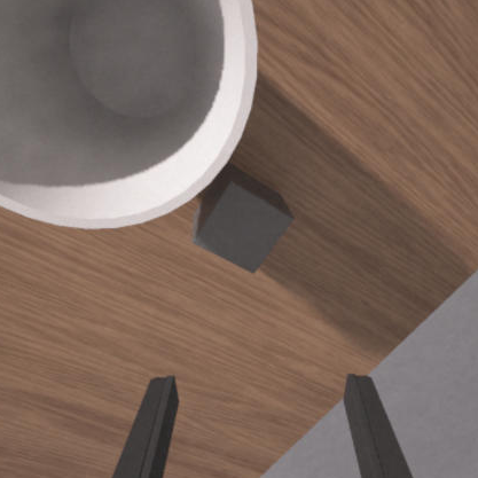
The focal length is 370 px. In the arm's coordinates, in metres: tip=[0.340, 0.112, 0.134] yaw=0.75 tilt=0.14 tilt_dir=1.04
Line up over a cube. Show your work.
Cube: pixel (240, 219)
Spot straight below the gripper: (235, 245)
Gap right in the image ≈ 0.002 m
Gap up in the image ≈ 0.014 m
Image right, in the arm's axes = (cos(yaw), sin(yaw)) = (cos(0.75), sin(0.75)) = (0.732, 0.682)
Image up, in the arm's axes = (-sin(yaw), cos(yaw)) = (-0.682, 0.732)
Move = gap right · image right + gap up · image up = 0.002 · (0.732, 0.682) + 0.014 · (-0.682, 0.732) = (-0.008, 0.012) m
Target = tip + move = (0.340, 0.112) + (-0.008, 0.012) = (0.332, 0.124) m
Length of the move = √((-0.008)² + 0.012²) = 0.014 m
Already lined up (within 0.02 m)? 0.014 < 0.02, so yes
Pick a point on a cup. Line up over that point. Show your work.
Cup: pixel (76, 89)
Spot straight below the gripper: (235, 245)
Gap right in the image ≈ -0.066 m
Gap up in the image ≈ 0.071 m
Image right, in the arm's axes = (cos(yaw), sin(yaw)) = (cos(0.75), sin(0.75)) = (0.732, 0.682)
Image up, in the arm's axes = (-sin(yaw), cos(yaw)) = (-0.682, 0.732)
Move = gap right · image right + gap up · image up = -0.066 · (0.732, 0.682) + 0.071 · (-0.682, 0.732) = (-0.097, 0.007) m
Target = tip + move = (0.340, 0.112) + (-0.097, 0.007) = (0.243, 0.119) m
Length of the move = √((-0.097)² + 0.007²) = 0.097 m
Already lined up (within 0.02 m)? 0.097 ≥ 0.02, so no
